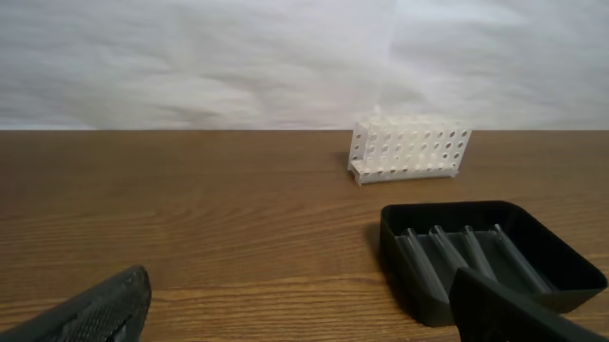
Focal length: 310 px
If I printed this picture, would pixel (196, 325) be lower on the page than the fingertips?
yes

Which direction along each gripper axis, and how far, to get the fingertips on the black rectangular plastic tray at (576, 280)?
10.7 inches right, 6.2 inches down, 6.4 inches forward

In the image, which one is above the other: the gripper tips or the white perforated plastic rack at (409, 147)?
the white perforated plastic rack at (409, 147)

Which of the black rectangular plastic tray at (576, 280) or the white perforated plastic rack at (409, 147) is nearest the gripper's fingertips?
black rectangular plastic tray

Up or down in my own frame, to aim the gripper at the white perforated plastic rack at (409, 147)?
down

